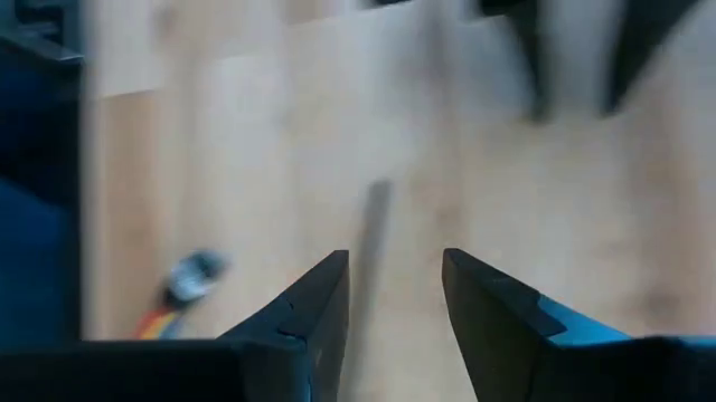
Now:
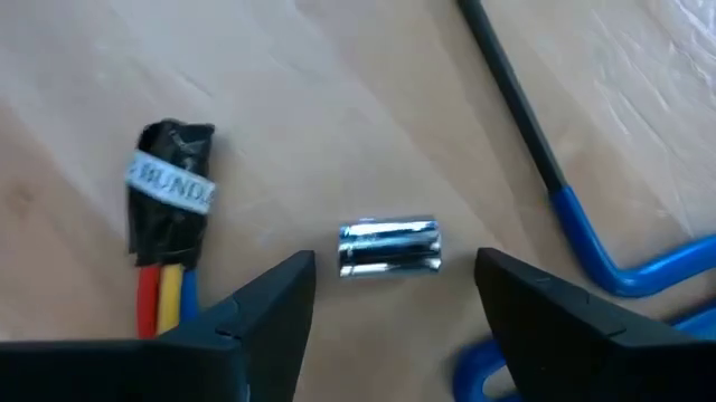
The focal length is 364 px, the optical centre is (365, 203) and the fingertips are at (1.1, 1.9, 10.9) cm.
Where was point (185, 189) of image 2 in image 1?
[200, 283]
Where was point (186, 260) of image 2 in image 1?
[179, 311]
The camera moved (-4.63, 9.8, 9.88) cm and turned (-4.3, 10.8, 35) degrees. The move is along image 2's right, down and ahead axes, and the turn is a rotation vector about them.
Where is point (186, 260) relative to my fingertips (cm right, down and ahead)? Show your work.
In image 1: (179, 311)
Lens distortion: small
Corrected for the turn = (179, 311) rotated by (4.3, -10.8, -35) degrees = (194, 406)
Parallax in y = 406 − 260 = 146 px
Pixels from centre = 406 − 203 = 203 px
Depth = (focal length × move down − pixels from centre × move ahead) ÷ parallax = (364 × 9.8 − 203 × 9.88) ÷ 146 = (3567.2 − 2005.64) ÷ 146 = 1561.56 ÷ 146 = 10.7 cm
Right of the camera = (x − centre x) × depth ÷ focal length = (186 − 365) × 10.7 ÷ 364 = -5.3 cm
Down from the camera = (y − centre y) × depth ÷ focal length = (260 − 203) × 10.7 ÷ 364 = 1.7 cm
From the fingertips = (right, down, depth) − fingertips = (-5.3, 1.7, 10.7) − (1.1, 1.9, 10.9) = (-6.4, -0.2, -0.2) cm
If I closed now, would that point be between the fingertips? no
